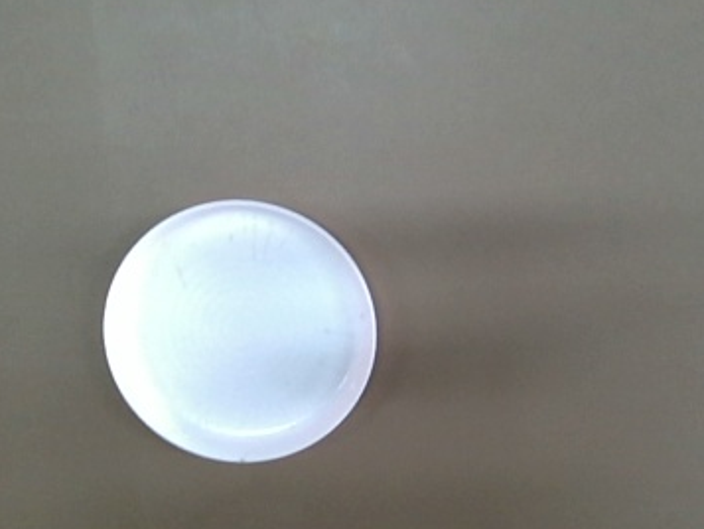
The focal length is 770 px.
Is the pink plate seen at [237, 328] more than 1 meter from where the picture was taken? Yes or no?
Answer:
no
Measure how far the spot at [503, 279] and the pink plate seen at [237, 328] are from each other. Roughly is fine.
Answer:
0.19 meters
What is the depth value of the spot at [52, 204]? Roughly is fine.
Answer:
0.52 meters
